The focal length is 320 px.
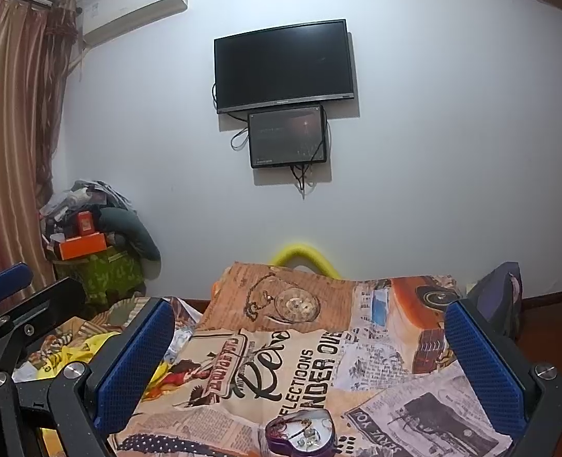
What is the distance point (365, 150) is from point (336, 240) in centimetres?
49.6

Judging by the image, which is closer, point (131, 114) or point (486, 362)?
point (486, 362)

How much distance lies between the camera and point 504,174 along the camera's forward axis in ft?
4.585

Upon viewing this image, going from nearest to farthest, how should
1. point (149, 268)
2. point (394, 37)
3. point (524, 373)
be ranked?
point (524, 373) → point (394, 37) → point (149, 268)

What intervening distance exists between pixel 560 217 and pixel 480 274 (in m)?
0.646

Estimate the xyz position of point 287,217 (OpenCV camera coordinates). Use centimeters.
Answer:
(3.3, -6.1, 170.8)

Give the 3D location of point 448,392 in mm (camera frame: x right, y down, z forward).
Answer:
(269, 276, 425)

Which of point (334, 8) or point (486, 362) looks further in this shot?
point (334, 8)

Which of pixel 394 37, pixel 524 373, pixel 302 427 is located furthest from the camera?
pixel 394 37

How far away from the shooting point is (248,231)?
1.773m

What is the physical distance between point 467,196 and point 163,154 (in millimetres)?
1736

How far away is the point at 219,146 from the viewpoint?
5.610ft

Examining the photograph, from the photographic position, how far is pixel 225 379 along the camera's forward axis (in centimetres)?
53.7

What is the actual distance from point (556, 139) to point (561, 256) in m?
0.720

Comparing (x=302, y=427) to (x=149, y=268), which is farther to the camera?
(x=149, y=268)

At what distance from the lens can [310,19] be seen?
145.5 cm

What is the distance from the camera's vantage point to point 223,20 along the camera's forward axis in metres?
1.553

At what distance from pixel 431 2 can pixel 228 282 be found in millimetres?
1731

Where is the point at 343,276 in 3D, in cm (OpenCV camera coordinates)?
(33.7, 26.3, 170.5)

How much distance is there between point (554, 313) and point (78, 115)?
3478 mm

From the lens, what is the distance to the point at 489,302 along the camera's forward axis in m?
1.299

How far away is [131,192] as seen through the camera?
6.206 ft

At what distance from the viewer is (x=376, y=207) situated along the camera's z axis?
5.229 ft
